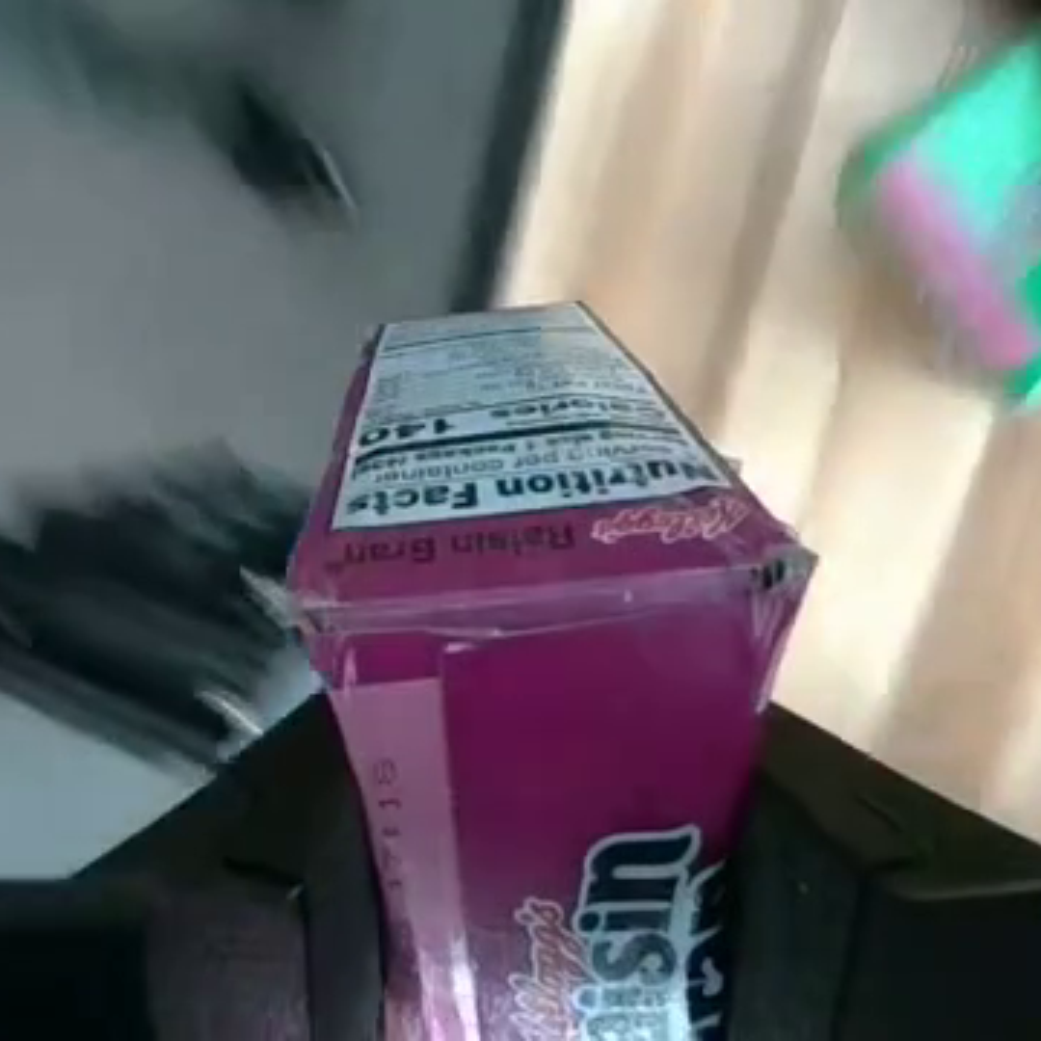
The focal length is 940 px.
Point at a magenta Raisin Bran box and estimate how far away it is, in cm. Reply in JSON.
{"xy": [539, 666], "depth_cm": 7.2}
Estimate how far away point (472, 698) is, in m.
0.073
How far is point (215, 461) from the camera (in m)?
0.455
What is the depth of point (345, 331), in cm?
41.7
